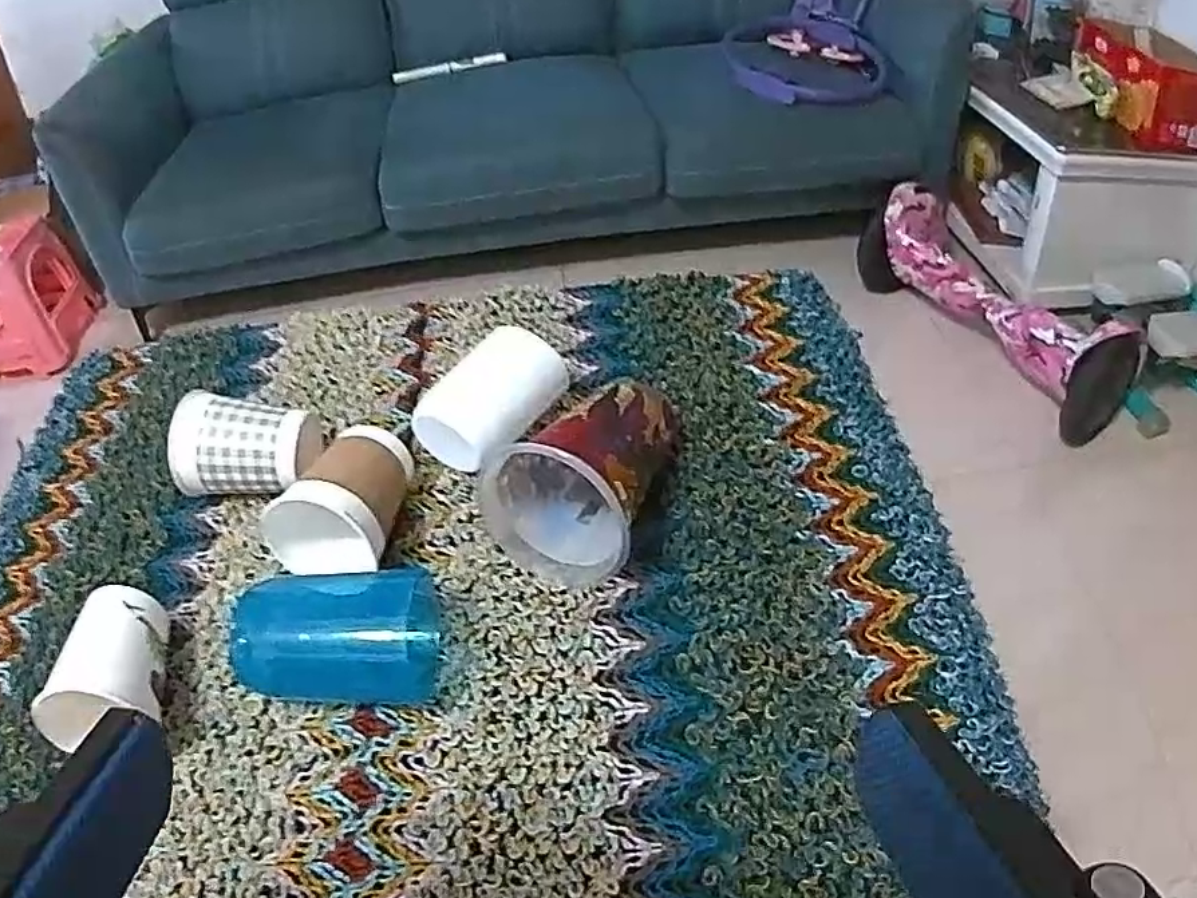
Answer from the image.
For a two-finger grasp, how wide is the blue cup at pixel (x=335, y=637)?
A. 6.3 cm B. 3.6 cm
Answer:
A.
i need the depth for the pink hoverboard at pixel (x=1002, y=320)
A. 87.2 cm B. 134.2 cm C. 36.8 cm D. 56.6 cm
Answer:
B.
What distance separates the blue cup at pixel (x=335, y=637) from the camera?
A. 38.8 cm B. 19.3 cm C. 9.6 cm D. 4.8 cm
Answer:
A.
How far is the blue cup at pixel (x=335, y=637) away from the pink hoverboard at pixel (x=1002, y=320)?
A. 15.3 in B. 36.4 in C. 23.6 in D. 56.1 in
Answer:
D.
